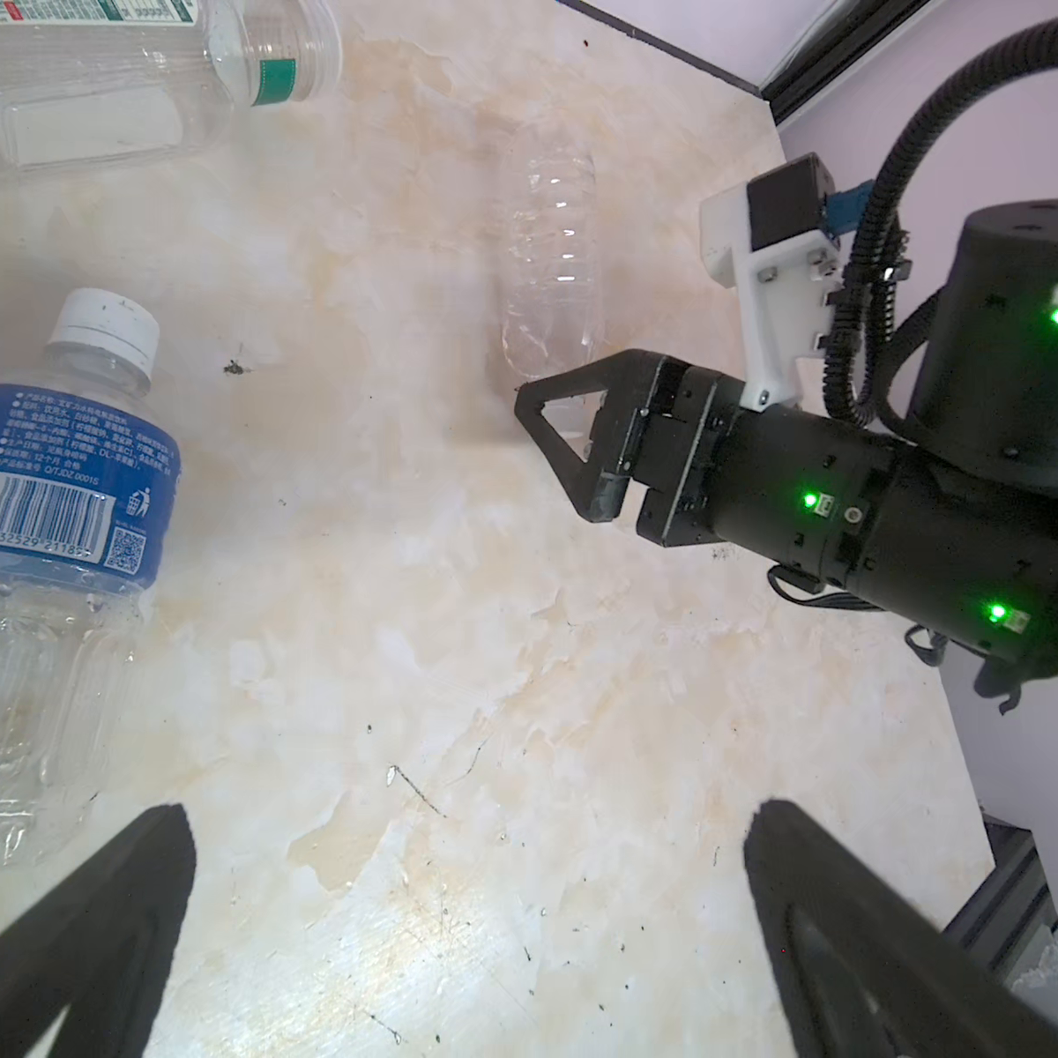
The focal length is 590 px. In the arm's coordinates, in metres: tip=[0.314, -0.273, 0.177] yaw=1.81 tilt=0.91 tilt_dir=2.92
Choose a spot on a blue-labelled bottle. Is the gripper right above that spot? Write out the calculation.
Blue-labelled bottle: at (42, 513)
Spot straight below the gripper: (246, 767)
Error right in the image ~ -0.074 m
Error up in the image ~ 0.067 m
Image right, in the arm's axes = (cos(yaw), sin(yaw)) = (cos(1.81), sin(1.81)) = (-0.237, 0.972)
Image up, in the arm's axes = (-sin(yaw), cos(yaw)) = (-0.972, -0.237)
Move = error right * image right + error up * image up = -0.074 * (-0.237, 0.972) + 0.067 * (-0.972, -0.237) = (-0.048, -0.088) m
New position = tip + move = (0.314, -0.273) + (-0.048, -0.088) = (0.266, -0.361) m
Distance to move = sqrt((-0.048)**2 + (-0.088)**2) = 0.100 m
Lined up (within 0.02 m)? 0.100 >= 0.02, so no
